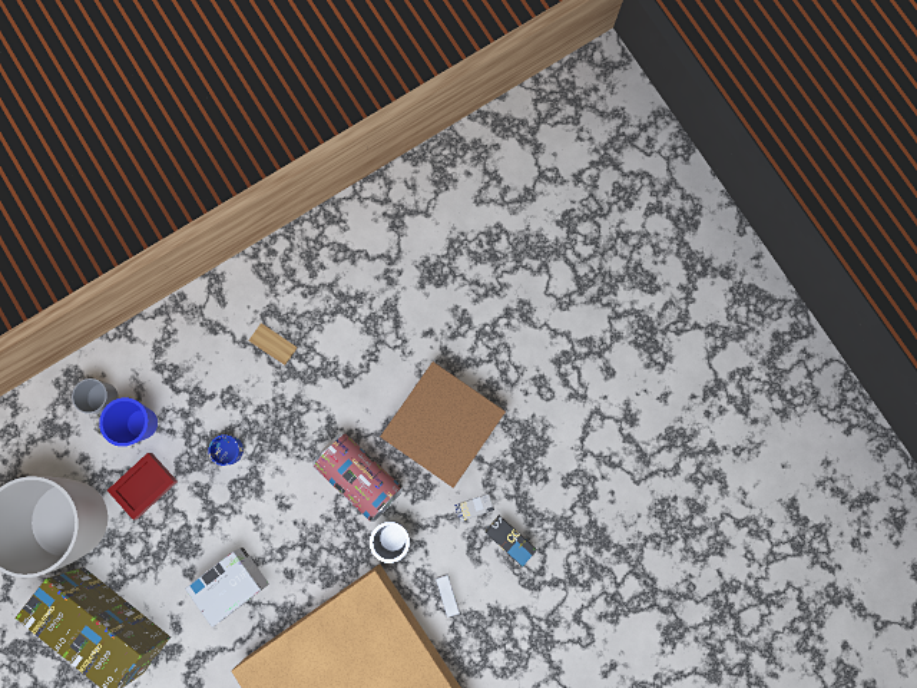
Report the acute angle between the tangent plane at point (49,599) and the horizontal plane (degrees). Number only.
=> 0
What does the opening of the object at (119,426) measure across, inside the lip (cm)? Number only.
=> 6
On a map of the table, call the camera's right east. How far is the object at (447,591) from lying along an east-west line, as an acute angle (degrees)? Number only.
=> 73
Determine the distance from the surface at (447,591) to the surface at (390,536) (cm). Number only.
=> 11
